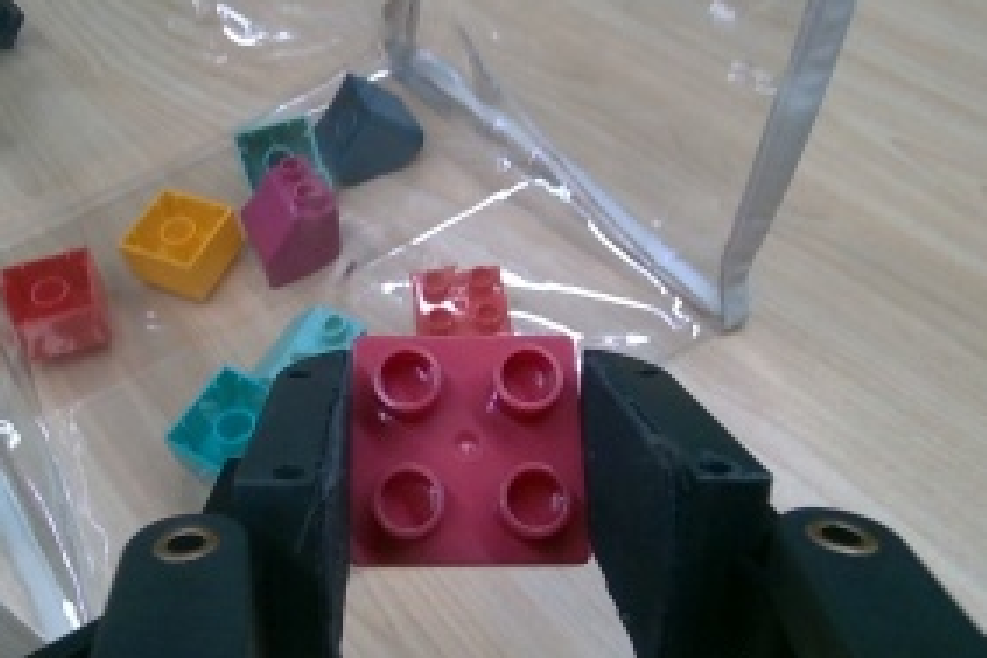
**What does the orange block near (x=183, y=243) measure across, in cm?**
Maybe 3.8 cm.

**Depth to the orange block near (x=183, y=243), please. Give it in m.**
Around 0.280 m.

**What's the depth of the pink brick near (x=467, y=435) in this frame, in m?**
About 0.102 m.

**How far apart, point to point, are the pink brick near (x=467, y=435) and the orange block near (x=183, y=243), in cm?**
20.6 cm

